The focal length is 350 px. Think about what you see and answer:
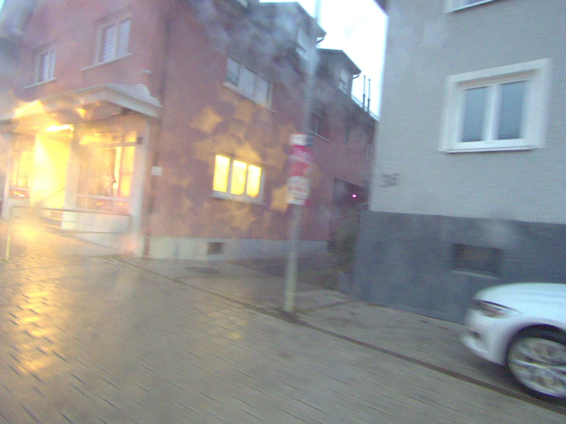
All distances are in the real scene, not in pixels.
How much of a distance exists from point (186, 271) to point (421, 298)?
6235mm

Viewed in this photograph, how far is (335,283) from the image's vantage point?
30.9 feet

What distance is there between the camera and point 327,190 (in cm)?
1597

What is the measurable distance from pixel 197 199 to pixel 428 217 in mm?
6200

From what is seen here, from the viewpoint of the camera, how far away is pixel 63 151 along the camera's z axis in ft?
38.9

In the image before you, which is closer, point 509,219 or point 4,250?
point 509,219

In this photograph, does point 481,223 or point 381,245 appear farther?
point 381,245

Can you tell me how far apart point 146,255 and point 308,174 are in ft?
16.8

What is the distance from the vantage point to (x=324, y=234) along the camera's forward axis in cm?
1601

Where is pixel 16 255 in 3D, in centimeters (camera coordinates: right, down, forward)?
(-529, 83, 696)

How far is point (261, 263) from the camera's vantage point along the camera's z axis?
38.5ft

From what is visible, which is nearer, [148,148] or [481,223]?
[481,223]

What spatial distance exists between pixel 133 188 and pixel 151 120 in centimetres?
164

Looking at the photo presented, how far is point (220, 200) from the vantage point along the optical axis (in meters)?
10.5

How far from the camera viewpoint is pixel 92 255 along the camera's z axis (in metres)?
7.61

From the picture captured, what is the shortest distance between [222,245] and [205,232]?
3.24 ft

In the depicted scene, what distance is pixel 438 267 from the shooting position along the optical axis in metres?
5.83

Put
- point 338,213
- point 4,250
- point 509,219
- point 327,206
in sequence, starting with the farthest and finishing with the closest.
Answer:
1. point 338,213
2. point 327,206
3. point 4,250
4. point 509,219

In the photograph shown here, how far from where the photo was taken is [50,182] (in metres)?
11.6

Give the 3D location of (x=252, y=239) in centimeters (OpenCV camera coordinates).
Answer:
(-104, 89, 1180)

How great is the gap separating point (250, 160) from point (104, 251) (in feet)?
17.0

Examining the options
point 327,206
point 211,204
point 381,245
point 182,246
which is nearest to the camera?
point 381,245

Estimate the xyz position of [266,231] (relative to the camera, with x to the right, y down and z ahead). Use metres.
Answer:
(-0.59, 0.67, 12.46)
